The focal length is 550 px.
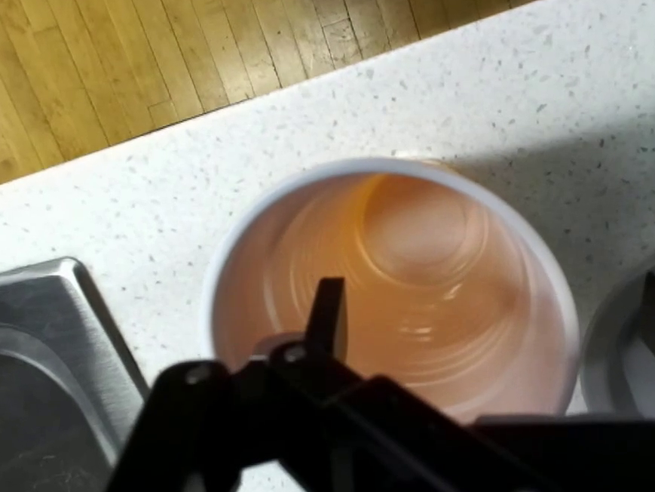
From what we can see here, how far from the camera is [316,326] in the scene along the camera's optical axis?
0.13 m

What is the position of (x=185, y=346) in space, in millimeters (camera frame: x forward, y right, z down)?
(290, -71, 51)

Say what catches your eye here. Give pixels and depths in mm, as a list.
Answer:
- floor [1, 83]: 1278 mm
- orange-yellow cup [424, 347]: 217 mm

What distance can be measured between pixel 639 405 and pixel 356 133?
0.18 metres

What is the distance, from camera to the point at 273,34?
3.626ft

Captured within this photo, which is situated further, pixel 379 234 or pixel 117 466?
pixel 379 234

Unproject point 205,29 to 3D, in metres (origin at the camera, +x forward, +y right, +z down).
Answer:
(1.133, -0.240, -0.433)

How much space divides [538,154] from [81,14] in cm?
120.6

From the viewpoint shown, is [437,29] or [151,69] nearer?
[437,29]

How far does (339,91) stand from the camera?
233 millimetres

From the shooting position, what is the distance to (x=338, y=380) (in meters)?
0.11

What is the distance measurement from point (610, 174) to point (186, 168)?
0.18m

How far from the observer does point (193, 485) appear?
8.7cm

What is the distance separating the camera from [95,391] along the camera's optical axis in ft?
1.02

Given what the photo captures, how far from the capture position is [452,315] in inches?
8.92

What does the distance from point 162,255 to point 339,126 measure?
0.11 m

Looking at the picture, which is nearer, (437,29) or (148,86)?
(437,29)

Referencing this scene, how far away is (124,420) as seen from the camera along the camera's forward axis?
12.32 inches
